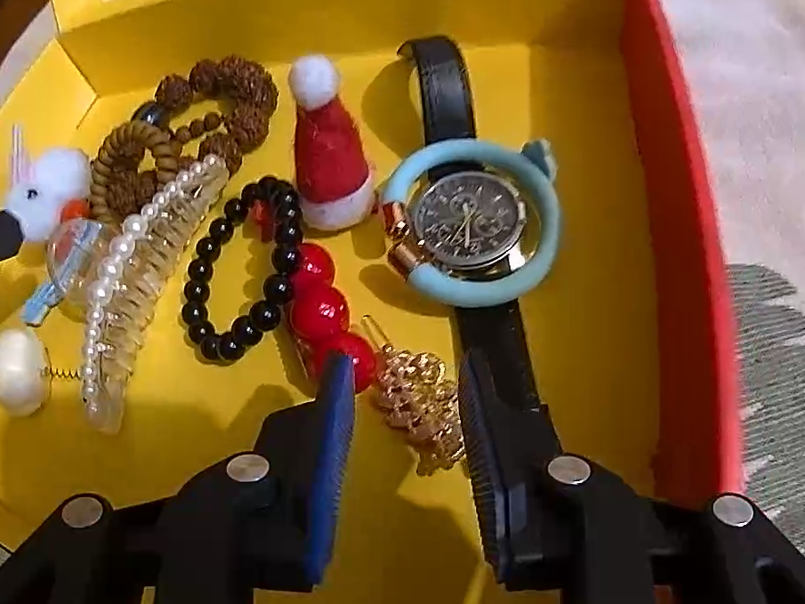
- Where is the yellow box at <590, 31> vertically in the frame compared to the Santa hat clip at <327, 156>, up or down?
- Up
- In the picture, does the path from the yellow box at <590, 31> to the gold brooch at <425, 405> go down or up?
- Down
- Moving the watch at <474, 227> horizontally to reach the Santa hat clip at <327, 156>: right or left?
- Left
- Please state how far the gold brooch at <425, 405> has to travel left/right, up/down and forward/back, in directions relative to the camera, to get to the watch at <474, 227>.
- Right by 0.7 inches, up by 2.0 inches, forward by 1.0 inches
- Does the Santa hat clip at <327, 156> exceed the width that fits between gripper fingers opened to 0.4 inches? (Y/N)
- Y
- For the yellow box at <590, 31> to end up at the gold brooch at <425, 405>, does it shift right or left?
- Left
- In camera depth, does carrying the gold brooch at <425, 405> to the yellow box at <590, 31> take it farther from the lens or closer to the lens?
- Farther
